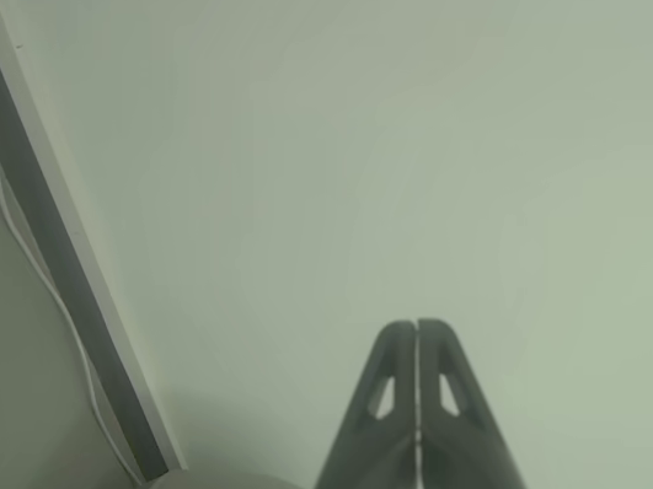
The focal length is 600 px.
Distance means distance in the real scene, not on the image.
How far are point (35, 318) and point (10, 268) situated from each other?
0.239 feet

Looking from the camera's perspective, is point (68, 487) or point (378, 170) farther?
point (68, 487)

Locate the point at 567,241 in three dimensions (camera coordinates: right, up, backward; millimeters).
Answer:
(281, 6, -668)

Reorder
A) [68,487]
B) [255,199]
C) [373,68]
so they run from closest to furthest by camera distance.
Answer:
[373,68] < [255,199] < [68,487]

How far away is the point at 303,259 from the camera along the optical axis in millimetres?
752

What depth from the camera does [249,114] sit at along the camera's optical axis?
0.680 metres

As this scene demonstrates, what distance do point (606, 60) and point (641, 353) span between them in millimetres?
376

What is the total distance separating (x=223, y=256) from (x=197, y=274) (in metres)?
0.047

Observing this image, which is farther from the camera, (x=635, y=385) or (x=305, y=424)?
(x=305, y=424)

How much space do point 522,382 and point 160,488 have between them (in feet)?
1.613

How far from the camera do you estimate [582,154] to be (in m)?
0.620

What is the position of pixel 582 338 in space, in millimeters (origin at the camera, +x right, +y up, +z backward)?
(327, -119, -722)

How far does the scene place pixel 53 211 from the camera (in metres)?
0.776

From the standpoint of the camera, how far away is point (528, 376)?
2.507 ft

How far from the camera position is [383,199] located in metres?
0.693

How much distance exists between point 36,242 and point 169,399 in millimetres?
284

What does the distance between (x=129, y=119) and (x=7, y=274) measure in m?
0.233

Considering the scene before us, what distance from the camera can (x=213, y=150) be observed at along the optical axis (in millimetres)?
708

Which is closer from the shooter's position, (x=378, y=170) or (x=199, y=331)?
(x=378, y=170)

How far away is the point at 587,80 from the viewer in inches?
23.09

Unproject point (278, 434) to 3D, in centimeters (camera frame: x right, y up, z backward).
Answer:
(-7.0, -28.4, -90.1)

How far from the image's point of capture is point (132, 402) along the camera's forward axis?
35.94 inches

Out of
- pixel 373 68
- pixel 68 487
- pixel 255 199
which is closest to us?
pixel 373 68
